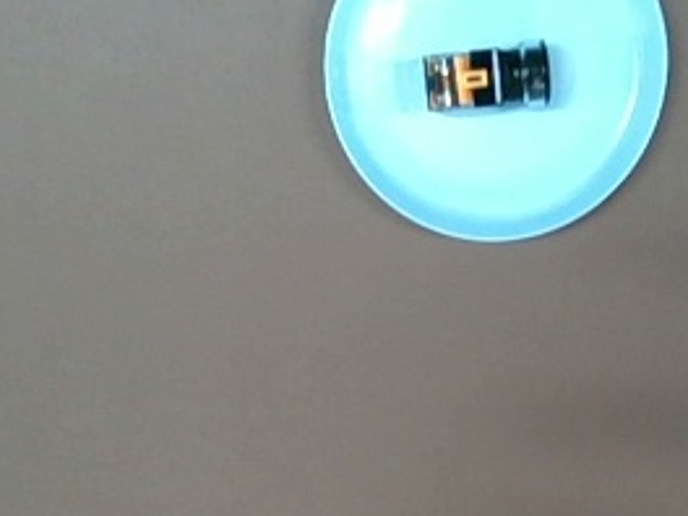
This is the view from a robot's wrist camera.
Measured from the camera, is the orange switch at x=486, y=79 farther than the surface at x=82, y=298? no
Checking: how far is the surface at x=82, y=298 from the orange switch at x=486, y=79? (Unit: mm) about 275 mm
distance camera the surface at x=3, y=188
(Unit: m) about 0.62 m
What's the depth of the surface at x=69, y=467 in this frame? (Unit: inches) about 25 in
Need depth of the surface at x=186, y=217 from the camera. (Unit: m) about 0.61 m
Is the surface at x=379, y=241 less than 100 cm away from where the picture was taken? yes
